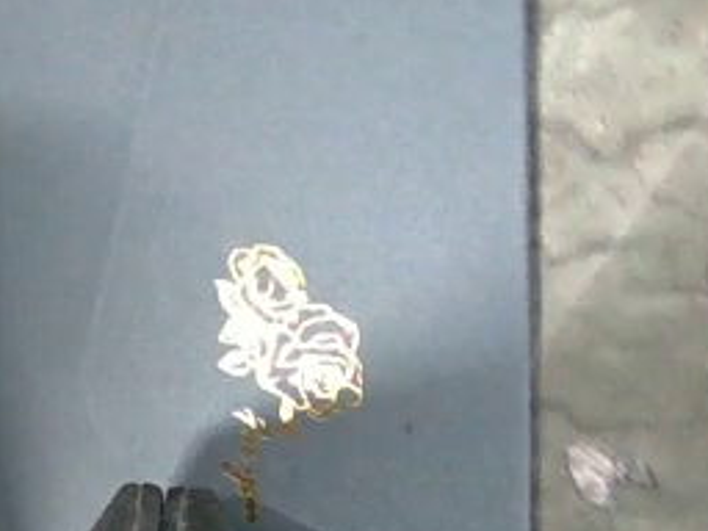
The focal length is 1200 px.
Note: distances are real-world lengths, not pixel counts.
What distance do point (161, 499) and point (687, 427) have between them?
59 mm

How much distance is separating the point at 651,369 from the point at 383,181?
0.114 ft

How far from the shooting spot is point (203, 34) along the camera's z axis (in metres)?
0.143

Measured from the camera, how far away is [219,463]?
0.149 m

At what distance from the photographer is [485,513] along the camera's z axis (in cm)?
13.3

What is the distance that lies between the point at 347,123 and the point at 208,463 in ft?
0.153

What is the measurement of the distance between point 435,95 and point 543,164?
1.4cm

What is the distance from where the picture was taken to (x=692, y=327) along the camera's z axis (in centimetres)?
12.1

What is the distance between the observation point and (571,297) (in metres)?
0.126

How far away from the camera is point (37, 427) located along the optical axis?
164 millimetres

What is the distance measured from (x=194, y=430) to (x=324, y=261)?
0.097 ft

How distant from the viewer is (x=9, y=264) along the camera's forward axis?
0.163 meters

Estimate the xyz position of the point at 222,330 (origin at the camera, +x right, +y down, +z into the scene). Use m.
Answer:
(-0.016, 0.008, 0.146)

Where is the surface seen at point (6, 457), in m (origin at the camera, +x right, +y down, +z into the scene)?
(-0.050, 0.028, 0.168)

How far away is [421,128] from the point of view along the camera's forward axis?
13.1 centimetres

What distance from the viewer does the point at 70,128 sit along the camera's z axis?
0.154m

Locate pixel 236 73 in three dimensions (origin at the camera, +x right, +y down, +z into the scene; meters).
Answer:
(-0.014, -0.022, 0.141)

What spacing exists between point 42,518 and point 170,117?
2.42 inches
